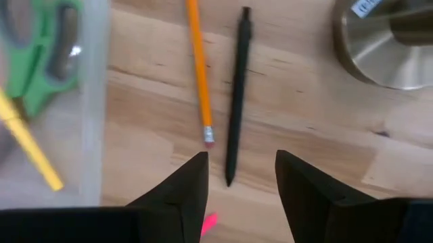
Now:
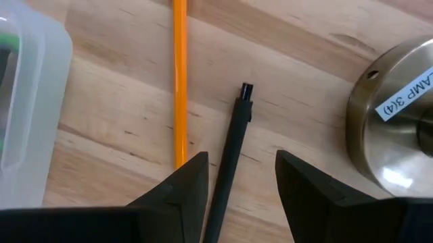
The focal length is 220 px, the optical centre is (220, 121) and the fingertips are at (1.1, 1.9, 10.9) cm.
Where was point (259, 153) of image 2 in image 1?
[263, 68]
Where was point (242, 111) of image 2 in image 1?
[245, 31]
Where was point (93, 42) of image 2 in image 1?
out of view
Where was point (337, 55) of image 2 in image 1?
out of view
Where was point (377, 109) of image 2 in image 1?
[353, 8]
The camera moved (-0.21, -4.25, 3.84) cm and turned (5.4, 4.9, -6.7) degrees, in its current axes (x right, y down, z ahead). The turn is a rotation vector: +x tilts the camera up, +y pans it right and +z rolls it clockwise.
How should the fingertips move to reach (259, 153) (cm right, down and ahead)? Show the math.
Match in image 1: (263, 68)
Lens distortion: small
Corrected for the turn = (263, 68) rotated by (-5.4, -4.9, 6.7) degrees = (248, 94)
Disparity in y = 94 − 153 = -59 px
Pixels from centre = 94 − 121 = -27 px
Depth = (focal length × move down − pixels from centre × move ahead) ÷ disparity = (220 × (-4.25) − (-27) × 3.84) ÷ (-59) = (-935 − (-103.68)) ÷ (-59) = -831.32 ÷ (-59) = 14.1 cm
Right of the camera = (x − centre x) × depth ÷ focal length = (259 − 220) × 14.1 ÷ 220 = 2.5 cm
Down from the camera = (y − centre y) × depth ÷ focal length = (153 − 121) × 14.1 ÷ 220 = 2.1 cm
From the fingertips = (right, down, depth) − fingertips = (2.5, 2.1, 14.1) − (1.1, 1.9, 10.9) = (1.4, 0.2, 3.2) cm
Is that point where the fingertips would close? no
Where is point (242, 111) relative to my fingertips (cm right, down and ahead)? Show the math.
Match in image 1: (245, 31)
Lens distortion: small
Corrected for the turn = (245, 31) rotated by (-5.4, -4.9, 6.7) degrees = (234, 57)
Disparity in y = 57 − 111 = -54 px
Pixels from centre = 57 − 121 = -64 px
Depth = (focal length × move down − pixels from centre × move ahead) ÷ disparity = (220 × (-4.25) − (-64) × 3.84) ÷ (-54) = (-935 − (-245.76)) ÷ (-54) = -689.24 ÷ (-54) = 12.8 cm
Right of the camera = (x − centre x) × depth ÷ focal length = (242 − 220) × 12.8 ÷ 220 = 1.3 cm
Down from the camera = (y − centre y) × depth ÷ focal length = (111 − 121) × 12.8 ÷ 220 = -0.6 cm
From the fingertips = (right, down, depth) − fingertips = (1.3, -0.6, 12.8) − (1.1, 1.9, 10.9) = (0.2, -2.5, 1.9) cm
Is that point where the fingertips would close? no
